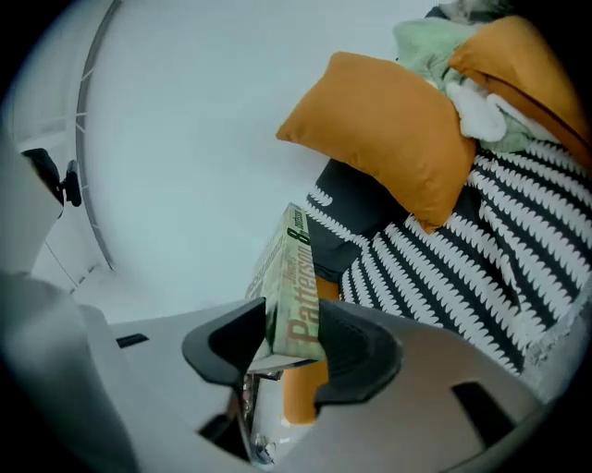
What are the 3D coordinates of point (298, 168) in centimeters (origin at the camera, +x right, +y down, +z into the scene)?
(0.4, -14.1, 28.2)

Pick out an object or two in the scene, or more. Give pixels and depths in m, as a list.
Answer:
- book (294, 296): 0.098 m

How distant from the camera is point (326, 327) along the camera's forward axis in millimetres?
77

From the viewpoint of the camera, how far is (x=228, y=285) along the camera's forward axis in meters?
0.437

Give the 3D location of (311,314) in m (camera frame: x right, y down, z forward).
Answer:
(0.011, 0.058, 0.092)

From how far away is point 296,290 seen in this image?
0.333ft

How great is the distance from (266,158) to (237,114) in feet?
0.448

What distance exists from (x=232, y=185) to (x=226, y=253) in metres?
0.215

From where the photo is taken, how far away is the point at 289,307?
0.297 ft

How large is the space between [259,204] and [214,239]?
0.203 meters

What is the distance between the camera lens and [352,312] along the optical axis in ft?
0.216

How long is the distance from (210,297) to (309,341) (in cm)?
51.7

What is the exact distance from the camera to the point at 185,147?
11.83 inches

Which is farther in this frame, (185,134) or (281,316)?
(185,134)

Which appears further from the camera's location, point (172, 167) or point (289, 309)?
point (172, 167)

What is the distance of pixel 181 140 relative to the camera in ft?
0.962

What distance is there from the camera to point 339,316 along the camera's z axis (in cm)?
6.8
